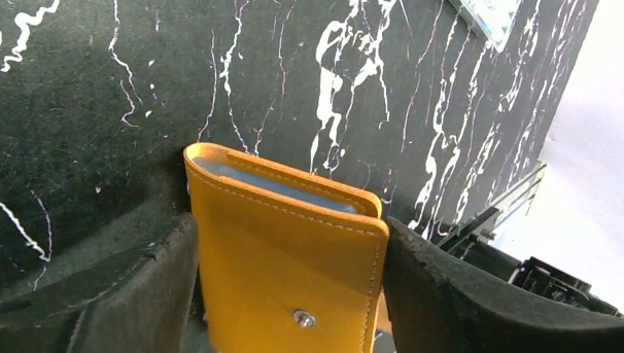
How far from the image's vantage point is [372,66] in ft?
0.763

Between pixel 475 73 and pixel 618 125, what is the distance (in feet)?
1.310

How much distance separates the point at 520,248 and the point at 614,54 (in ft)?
1.099

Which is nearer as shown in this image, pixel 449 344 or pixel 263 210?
pixel 449 344

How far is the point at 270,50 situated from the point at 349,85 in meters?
0.062

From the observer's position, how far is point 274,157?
0.202 metres

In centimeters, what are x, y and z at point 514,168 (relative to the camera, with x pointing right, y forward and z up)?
(25.7, 57.5, 1.1)

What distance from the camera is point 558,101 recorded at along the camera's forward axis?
616mm

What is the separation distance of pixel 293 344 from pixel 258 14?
0.407ft

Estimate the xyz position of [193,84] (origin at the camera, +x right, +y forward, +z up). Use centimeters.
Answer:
(-4.1, 15.2, 3.2)

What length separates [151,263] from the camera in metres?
0.101

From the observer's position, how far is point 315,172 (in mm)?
233

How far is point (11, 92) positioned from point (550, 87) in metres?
0.579

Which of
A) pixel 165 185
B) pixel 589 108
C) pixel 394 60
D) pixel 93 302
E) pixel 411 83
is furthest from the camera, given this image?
pixel 589 108

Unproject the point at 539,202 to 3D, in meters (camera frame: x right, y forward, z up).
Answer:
(0.363, 0.726, -0.041)

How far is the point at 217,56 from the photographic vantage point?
0.510 ft

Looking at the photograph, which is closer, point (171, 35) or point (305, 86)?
point (171, 35)

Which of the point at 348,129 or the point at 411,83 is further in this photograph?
the point at 411,83

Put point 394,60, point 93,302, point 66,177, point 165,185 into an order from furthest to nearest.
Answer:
point 394,60, point 165,185, point 66,177, point 93,302

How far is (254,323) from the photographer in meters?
0.174

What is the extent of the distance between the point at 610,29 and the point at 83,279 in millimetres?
703

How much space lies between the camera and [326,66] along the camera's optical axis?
205 millimetres

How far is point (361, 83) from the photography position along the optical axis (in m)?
0.232
